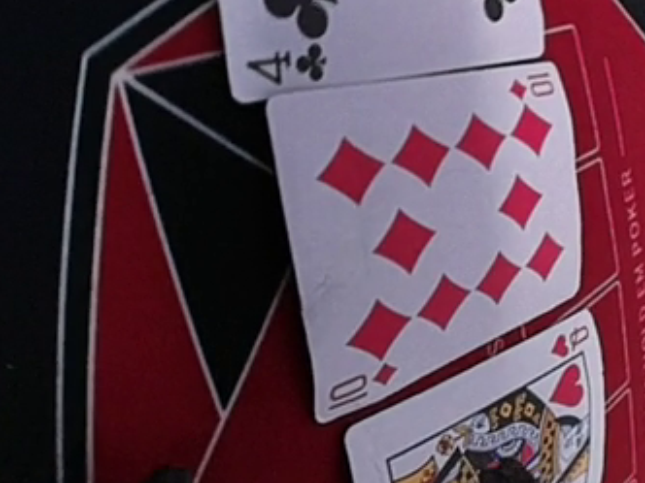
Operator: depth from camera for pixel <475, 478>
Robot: 147 millimeters.
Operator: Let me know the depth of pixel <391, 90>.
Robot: 126 millimeters.
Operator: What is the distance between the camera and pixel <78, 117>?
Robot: 94 millimeters.
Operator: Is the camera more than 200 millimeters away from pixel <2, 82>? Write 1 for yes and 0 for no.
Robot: 0
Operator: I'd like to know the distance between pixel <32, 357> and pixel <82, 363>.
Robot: 8 millimeters.
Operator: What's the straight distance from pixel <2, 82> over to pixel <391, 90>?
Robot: 72 millimeters.
